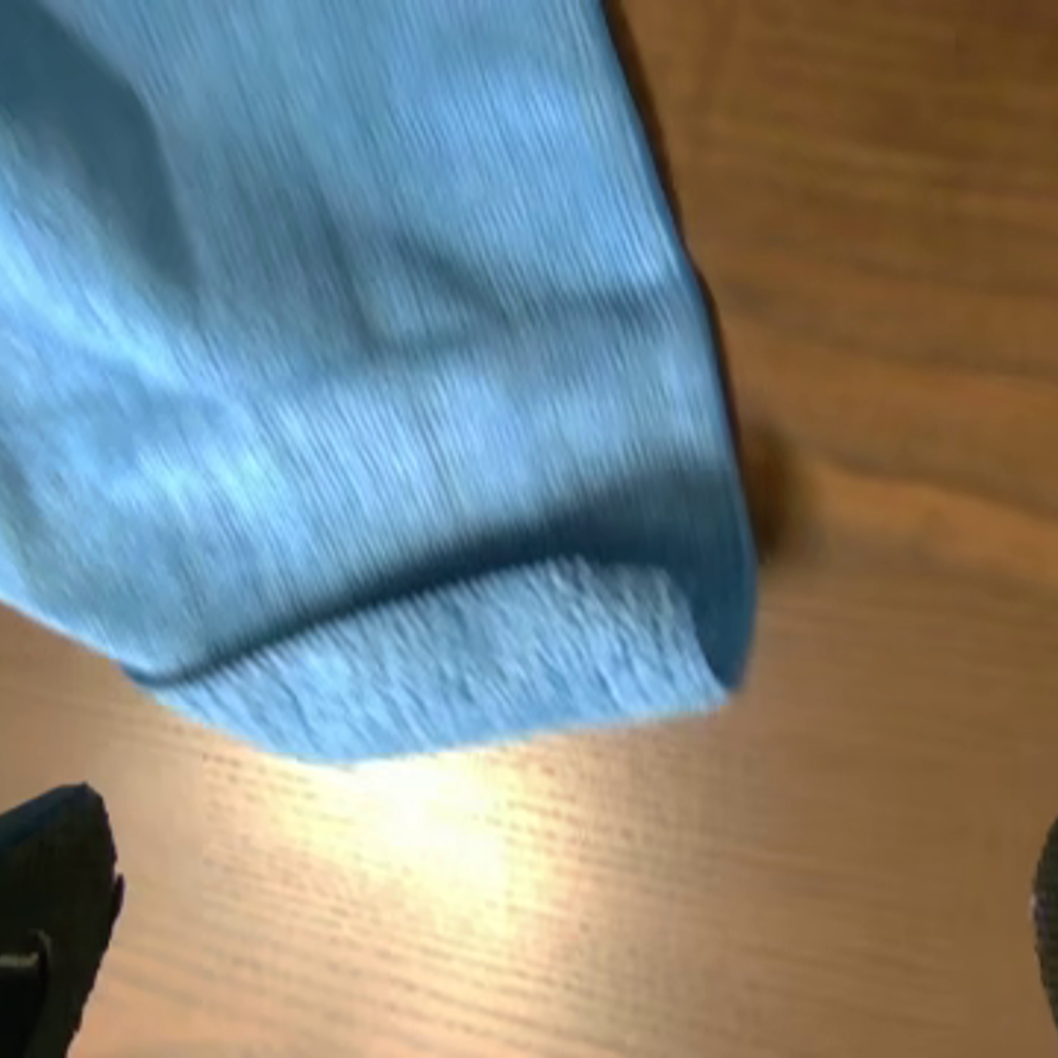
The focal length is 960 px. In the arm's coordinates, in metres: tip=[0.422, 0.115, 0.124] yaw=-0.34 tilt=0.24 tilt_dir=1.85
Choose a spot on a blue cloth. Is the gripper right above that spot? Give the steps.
Blue cloth: at (183, 295)
Spot straight below the gripper: (652, 543)
Error right in the picture ~ -0.110 m
Error up in the picture ~ 0.057 m
Picture right, in the arm's axes = (cos(yaw), sin(yaw)) = (cos(-0.34), sin(-0.34)) = (0.943, -0.333)
Picture up, in the arm's axes = (-sin(yaw), cos(yaw)) = (0.333, 0.943)
Move = error right * picture right + error up * picture up = -0.110 * (0.943, -0.333) + 0.057 * (0.333, 0.943) = (-0.085, 0.090) m
Goal = tip + move = (0.422, 0.115) + (-0.085, 0.090) = (0.337, 0.205) m
Length of the move = sqrt((-0.085)**2 + 0.090**2) = 0.124 m
Lined up (within 0.02 m)? 0.124 >= 0.02, so no
